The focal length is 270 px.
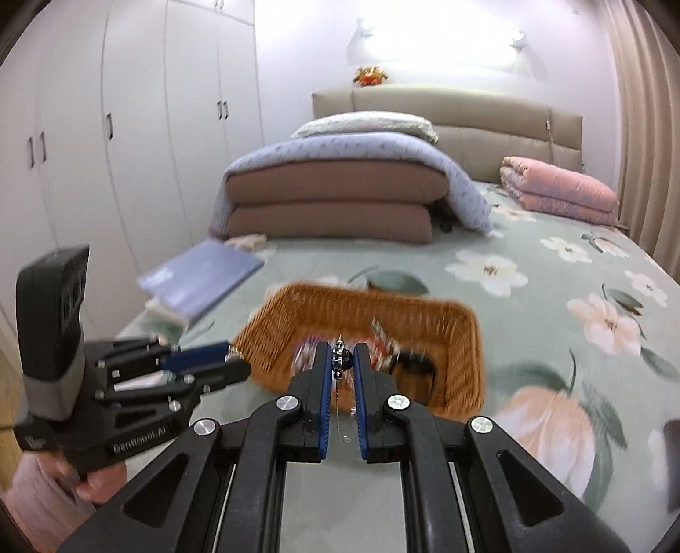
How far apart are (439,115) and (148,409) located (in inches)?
69.04

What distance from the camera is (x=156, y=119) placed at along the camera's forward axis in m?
0.946

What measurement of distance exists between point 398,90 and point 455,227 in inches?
44.96

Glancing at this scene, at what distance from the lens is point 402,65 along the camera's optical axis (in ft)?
4.488

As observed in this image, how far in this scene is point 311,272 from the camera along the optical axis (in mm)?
574

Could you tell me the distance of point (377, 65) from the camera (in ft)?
4.634

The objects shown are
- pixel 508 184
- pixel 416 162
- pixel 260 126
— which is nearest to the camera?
pixel 416 162

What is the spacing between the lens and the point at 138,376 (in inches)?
5.91

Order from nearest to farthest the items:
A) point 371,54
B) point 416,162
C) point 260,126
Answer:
point 416,162 → point 371,54 → point 260,126

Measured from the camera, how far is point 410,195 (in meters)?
0.652

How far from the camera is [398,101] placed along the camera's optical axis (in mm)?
1364

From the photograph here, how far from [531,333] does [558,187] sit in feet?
3.128

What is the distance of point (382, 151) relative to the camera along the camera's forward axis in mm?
615

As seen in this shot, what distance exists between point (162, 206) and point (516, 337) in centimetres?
147.5

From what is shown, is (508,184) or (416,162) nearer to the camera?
(416,162)

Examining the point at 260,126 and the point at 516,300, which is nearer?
the point at 516,300

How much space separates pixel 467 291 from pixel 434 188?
29.5 cm

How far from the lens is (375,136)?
2.032 ft

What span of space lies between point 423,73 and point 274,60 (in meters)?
1.113

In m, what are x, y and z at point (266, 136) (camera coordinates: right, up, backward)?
(-0.585, 1.108, -1.882)

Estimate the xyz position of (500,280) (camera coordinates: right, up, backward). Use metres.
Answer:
(0.334, -0.007, -0.494)

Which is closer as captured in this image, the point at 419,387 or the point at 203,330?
the point at 419,387

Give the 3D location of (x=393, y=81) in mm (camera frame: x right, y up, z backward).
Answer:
(356, 1315, -1447)
